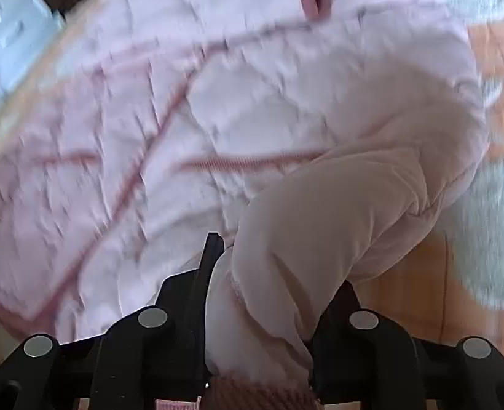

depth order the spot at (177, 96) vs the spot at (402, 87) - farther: The spot at (177, 96)
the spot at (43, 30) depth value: 57.6 inches
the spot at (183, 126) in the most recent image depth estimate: 12.6 inches
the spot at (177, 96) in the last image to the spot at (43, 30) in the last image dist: 63.2 inches
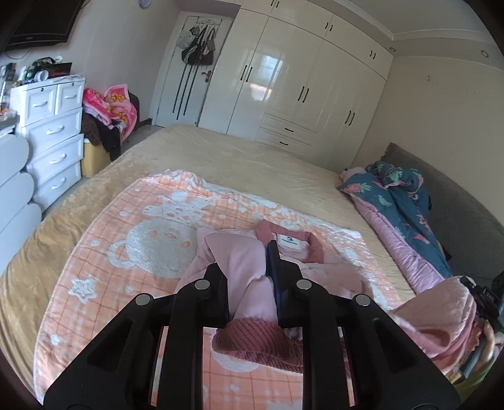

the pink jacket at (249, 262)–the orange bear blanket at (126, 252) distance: 15.4 inches
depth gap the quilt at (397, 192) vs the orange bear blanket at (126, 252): 29.5 inches
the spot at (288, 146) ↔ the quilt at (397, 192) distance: 67.9 inches
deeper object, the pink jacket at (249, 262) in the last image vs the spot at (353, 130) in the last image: The spot at (353, 130) in the last image
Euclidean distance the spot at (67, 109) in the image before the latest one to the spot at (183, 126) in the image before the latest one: 9.5 inches
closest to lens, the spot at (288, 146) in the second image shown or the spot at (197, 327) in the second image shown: The spot at (197, 327) in the second image shown
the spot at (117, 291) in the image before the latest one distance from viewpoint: 9.2 inches
